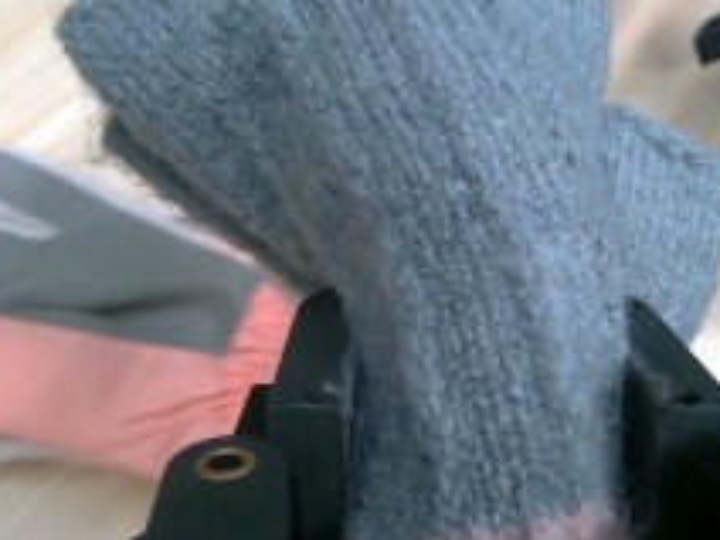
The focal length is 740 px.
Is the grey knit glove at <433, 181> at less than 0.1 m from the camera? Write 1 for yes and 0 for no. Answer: 1
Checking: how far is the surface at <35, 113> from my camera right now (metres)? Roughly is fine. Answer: The depth is 0.31 m.
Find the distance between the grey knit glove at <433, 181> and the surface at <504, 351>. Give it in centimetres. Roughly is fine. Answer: ~2 cm
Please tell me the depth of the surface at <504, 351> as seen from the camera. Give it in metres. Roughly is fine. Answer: I'd say 0.08 m.
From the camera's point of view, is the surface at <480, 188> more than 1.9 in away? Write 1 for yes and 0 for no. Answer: 1
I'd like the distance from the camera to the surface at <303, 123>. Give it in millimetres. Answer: Approximately 91 mm.
